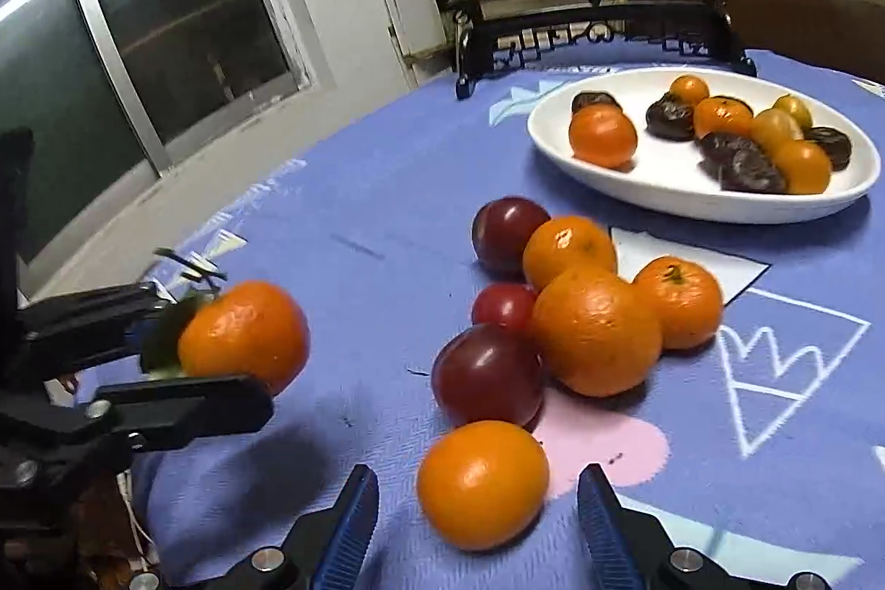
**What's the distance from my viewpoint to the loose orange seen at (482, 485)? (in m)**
About 0.117 m.

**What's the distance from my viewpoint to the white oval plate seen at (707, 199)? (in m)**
About 0.182 m.

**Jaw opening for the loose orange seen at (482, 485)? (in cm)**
About 3.9 cm.

